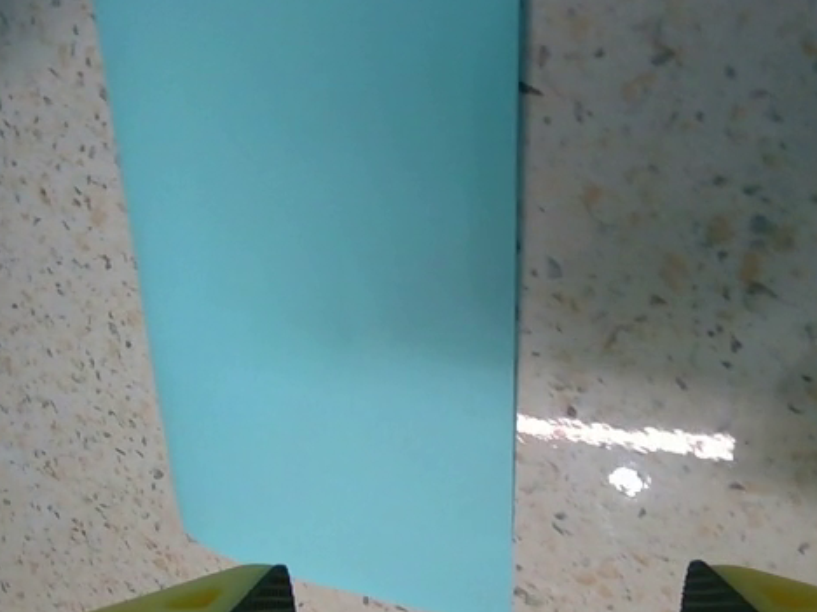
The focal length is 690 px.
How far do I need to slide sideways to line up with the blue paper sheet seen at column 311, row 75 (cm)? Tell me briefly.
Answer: My estimate is 3.2 cm left.
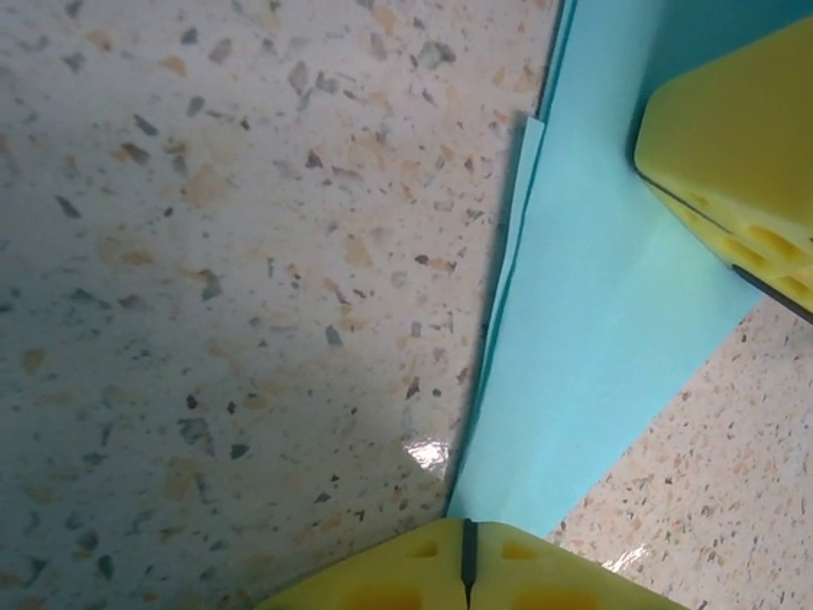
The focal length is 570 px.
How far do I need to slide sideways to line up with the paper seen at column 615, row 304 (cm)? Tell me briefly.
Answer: My estimate is 2.8 cm right.
